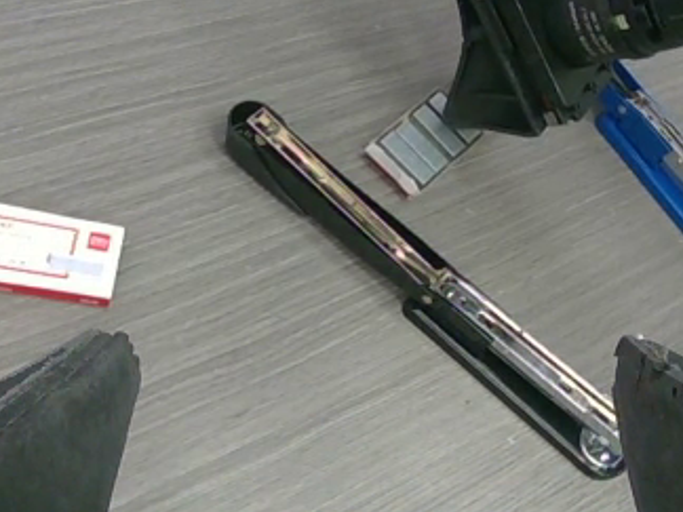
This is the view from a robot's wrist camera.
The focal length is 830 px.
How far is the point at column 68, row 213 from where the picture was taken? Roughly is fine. 42 cm
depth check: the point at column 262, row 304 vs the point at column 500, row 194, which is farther The point at column 500, row 194
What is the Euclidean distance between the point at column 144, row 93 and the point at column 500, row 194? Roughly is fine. 22 cm
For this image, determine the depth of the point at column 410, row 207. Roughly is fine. 48 cm
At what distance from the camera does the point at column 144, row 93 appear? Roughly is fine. 46 cm
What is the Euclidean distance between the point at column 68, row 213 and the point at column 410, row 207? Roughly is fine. 19 cm
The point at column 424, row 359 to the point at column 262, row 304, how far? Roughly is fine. 9 cm
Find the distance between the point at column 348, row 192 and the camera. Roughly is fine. 44 cm
